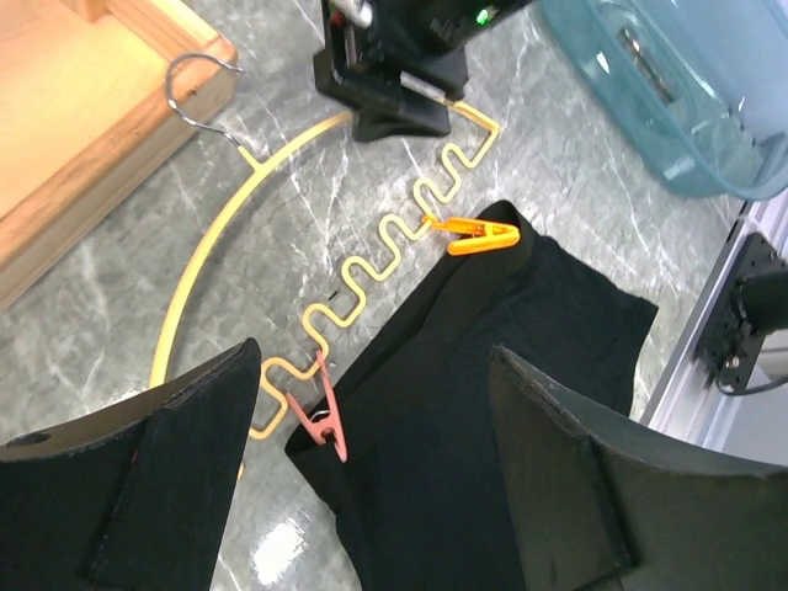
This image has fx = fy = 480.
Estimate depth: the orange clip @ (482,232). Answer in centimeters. 39.1
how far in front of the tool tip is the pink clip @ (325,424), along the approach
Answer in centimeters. 5.8
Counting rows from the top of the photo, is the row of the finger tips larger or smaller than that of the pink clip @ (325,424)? smaller
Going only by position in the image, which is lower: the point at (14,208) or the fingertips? the fingertips
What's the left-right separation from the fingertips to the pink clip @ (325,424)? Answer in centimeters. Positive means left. 3.9
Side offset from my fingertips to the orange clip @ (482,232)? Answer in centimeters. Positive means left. -7.6
